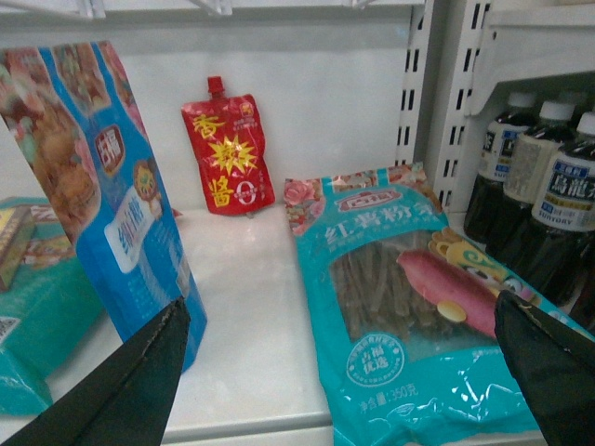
the small red spouted pouch grasp width: 9.1 cm
the small red spouted pouch len: 17.5 cm
nearest pick (the teal snack bag near 69,111, the small red spouted pouch): the teal snack bag
